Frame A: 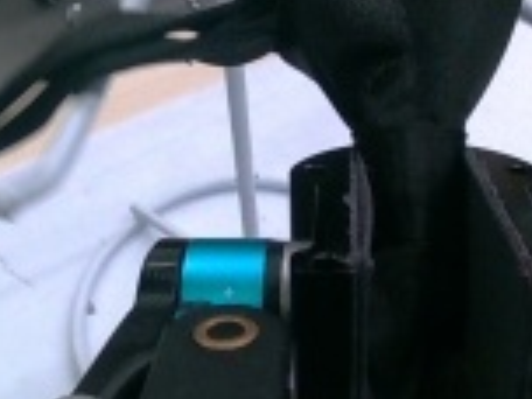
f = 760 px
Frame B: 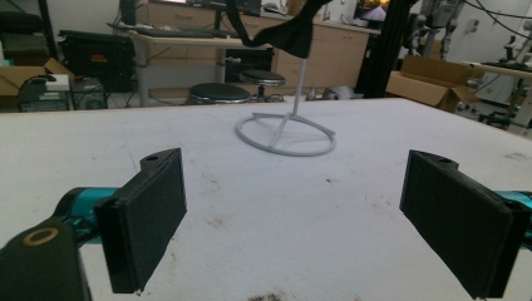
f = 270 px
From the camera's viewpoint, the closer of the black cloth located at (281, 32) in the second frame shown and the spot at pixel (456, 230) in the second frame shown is the spot at pixel (456, 230) in the second frame shown.
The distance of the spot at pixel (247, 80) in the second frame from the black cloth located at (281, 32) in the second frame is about 151.4 centimetres.
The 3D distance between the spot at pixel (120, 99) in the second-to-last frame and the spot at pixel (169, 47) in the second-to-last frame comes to 31.0 centimetres.
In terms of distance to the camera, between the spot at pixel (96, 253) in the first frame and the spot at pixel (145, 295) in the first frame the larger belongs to the spot at pixel (96, 253) in the first frame.
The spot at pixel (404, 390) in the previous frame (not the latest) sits 9.3 centimetres from the camera.
